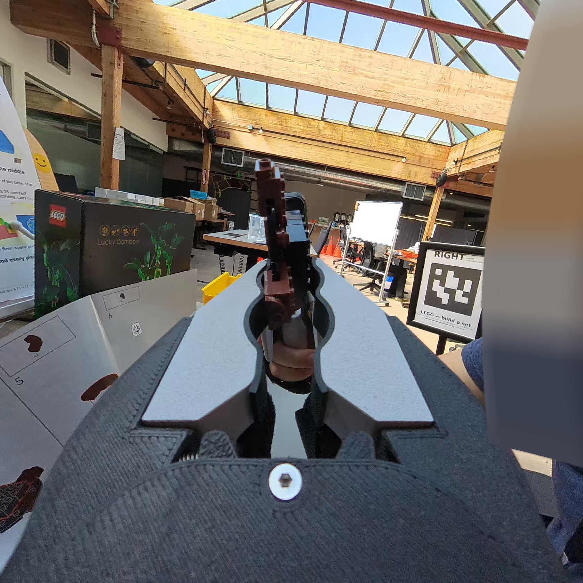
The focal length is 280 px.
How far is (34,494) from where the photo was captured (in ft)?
0.772

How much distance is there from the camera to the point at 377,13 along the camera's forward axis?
3641 millimetres

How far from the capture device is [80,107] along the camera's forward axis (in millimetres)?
4877

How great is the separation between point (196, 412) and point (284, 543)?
0.033m

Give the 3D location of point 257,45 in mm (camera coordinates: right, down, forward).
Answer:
(-452, -3354, 3769)

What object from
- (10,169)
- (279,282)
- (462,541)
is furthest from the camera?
(10,169)

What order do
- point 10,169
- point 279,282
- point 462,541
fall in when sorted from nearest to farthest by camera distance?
point 462,541, point 279,282, point 10,169

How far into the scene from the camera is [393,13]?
3.632m

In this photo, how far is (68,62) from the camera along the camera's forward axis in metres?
4.444

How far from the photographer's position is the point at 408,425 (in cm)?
6.3

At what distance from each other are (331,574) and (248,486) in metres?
0.017

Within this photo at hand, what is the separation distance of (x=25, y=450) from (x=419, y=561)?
12.86 inches

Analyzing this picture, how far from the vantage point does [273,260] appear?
0.120 m

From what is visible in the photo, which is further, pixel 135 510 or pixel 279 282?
pixel 279 282

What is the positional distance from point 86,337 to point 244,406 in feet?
0.941

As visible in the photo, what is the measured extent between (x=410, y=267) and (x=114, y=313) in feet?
16.837

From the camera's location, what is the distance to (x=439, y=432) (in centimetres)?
6.2

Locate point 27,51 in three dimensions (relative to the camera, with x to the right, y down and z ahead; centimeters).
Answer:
(-360.1, -328.6, 382.1)

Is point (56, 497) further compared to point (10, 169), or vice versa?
point (10, 169)

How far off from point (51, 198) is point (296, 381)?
0.301 m

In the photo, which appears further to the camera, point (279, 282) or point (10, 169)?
point (10, 169)

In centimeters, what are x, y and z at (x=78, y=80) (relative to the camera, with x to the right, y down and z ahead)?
(-355.1, -353.3, 466.8)

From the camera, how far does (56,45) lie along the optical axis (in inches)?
166.46
